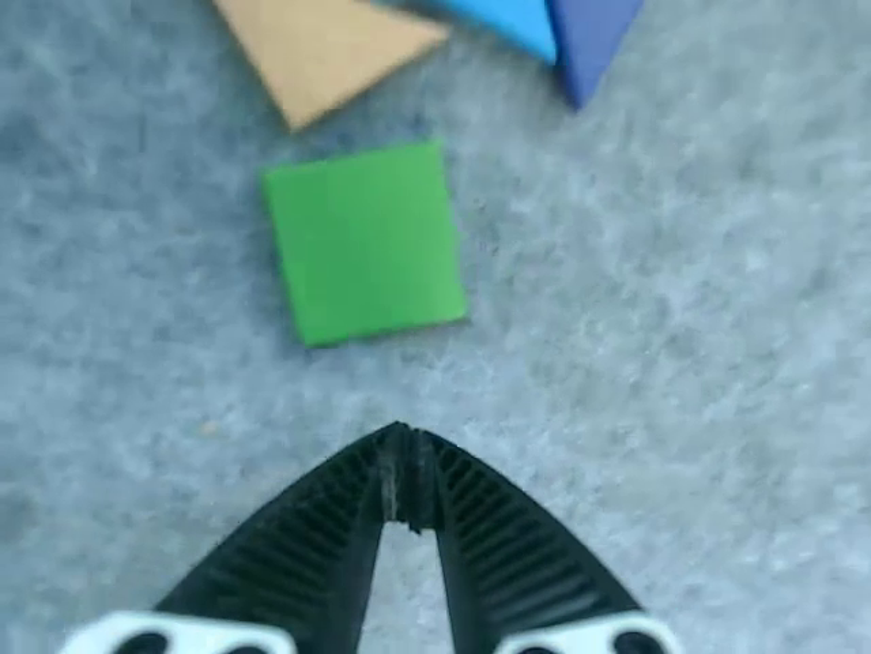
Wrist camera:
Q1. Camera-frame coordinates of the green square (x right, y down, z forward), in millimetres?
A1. -17, -20, 121

